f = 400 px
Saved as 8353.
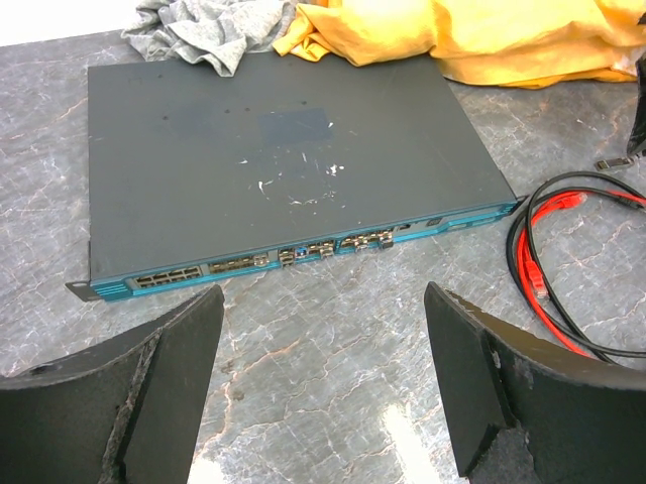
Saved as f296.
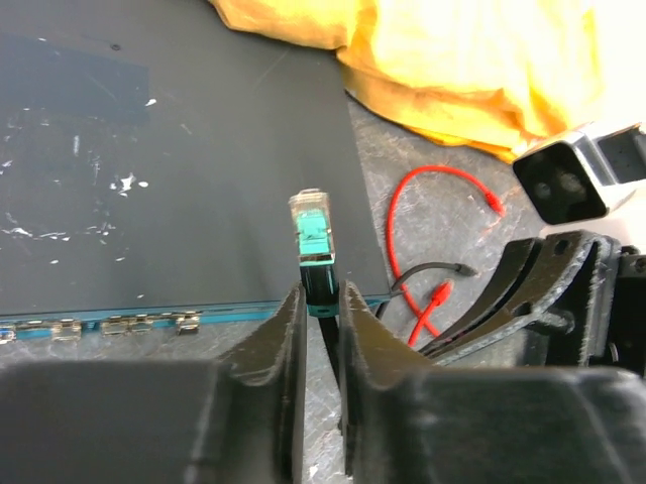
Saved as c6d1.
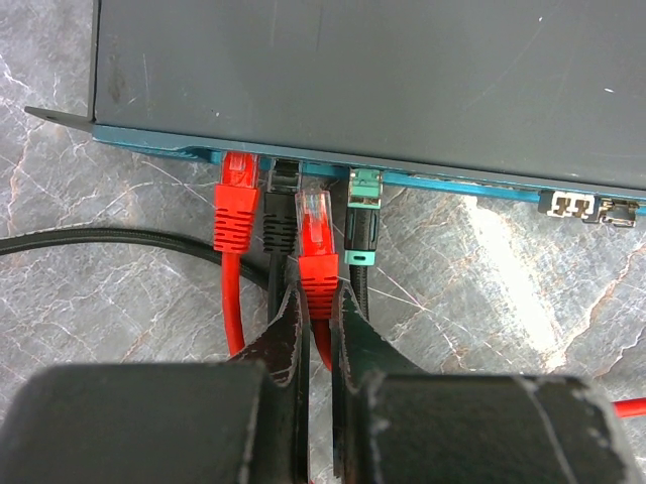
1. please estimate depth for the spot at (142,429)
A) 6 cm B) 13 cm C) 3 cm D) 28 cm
C) 3 cm
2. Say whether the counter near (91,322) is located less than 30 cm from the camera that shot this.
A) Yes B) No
A) Yes
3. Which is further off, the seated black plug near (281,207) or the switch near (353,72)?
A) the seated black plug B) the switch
A) the seated black plug
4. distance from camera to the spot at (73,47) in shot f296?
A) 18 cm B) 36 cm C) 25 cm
C) 25 cm
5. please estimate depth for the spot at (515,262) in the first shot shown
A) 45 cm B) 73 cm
A) 45 cm
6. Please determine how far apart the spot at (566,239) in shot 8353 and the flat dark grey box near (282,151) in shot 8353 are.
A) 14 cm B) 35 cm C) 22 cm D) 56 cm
B) 35 cm
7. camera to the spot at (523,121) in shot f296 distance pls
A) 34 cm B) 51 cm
B) 51 cm
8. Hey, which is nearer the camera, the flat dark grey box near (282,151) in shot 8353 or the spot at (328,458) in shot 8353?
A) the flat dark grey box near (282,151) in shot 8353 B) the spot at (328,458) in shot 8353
B) the spot at (328,458) in shot 8353
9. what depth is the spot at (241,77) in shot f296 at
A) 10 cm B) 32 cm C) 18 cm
B) 32 cm
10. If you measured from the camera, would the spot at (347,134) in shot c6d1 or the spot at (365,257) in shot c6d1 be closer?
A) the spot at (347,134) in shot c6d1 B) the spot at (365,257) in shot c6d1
A) the spot at (347,134) in shot c6d1
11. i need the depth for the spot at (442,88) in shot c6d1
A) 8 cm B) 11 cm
B) 11 cm
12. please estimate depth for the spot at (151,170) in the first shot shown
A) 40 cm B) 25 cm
A) 40 cm
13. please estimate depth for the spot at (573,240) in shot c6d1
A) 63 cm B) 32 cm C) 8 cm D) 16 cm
D) 16 cm
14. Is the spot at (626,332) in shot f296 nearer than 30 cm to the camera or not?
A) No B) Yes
B) Yes
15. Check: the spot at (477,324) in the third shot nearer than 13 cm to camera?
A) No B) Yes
A) No
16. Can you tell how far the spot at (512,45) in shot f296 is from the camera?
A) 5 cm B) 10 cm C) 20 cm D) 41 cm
D) 41 cm
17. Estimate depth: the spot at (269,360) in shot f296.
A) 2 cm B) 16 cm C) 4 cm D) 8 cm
D) 8 cm
